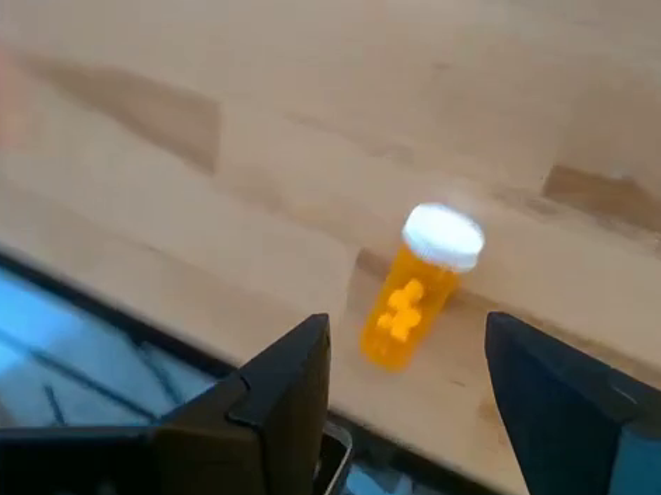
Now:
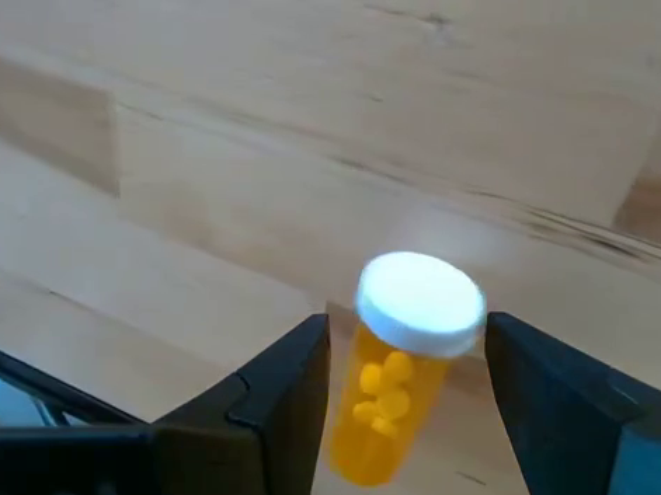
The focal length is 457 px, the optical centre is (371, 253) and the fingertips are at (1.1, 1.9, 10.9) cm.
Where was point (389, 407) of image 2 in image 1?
[404, 320]
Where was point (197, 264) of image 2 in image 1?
[270, 223]
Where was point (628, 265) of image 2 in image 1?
[551, 219]
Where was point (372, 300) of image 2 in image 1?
[412, 233]
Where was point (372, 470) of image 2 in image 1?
[388, 359]
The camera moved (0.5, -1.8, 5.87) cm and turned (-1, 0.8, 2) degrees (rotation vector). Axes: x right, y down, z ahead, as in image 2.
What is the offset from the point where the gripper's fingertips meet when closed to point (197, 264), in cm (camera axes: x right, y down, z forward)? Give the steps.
Same point in image 1: (270, 223)
Lens distortion: small
Without the rotation = (270, 223) rotated by (1, -0.8, -2) degrees = (262, 219)
Disparity in x = 262 - 197 = 65 px
Pixels from centre = 262 - 371 = -109 px
Depth = (focal length * move right - pixels from centre * move ahead) / disparity = (457 * 0.5 - (-109) * 5.87) / 65 = (228.5 - (-639.83)) / 65 = 868.33 / 65 = 13.4 cm
Right of the camera = (x - centre x) * depth / focal length = (197 - 371) * 13.4 / 457 = -5.1 cm
Down from the camera = (y - centre y) * depth / focal length = (264 - 253) * 13.4 / 457 = 0.3 cm
From the fingertips = (right, down, depth) - fingertips = (-5.1, 0.3, 13.4) - (1.1, 1.9, 10.9) = (-6.2, -1.6, 2.5) cm
Is that point where the fingertips would close? no
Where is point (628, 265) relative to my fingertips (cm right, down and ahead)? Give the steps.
Same point in image 1: (551, 219)
Lens distortion: small
Without the rotation = (551, 219) rotated by (1, -0.8, -2) degrees = (543, 205)
Disparity in x = 543 - 628 = -85 px
Pixels from centre = 543 - 371 = 172 px
Depth = (focal length * move right - pixels from centre * move ahead) / disparity = (457 * 0.5 - 172 * 5.87) / (-85) = (228.5 - 1009.64) / (-85) = -781.14 / (-85) = 9.2 cm
Right of the camera = (x - centre x) * depth / focal length = (628 - 371) * 9.2 / 457 = 5.2 cm
Down from the camera = (y - centre y) * depth / focal length = (265 - 253) * 9.2 / 457 = 0.2 cm
From the fingertips = (right, down, depth) - fingertips = (5.2, 0.2, 9.2) - (1.1, 1.9, 10.9) = (4.1, -1.7, -1.7) cm
Is that point where the fingertips would close? no
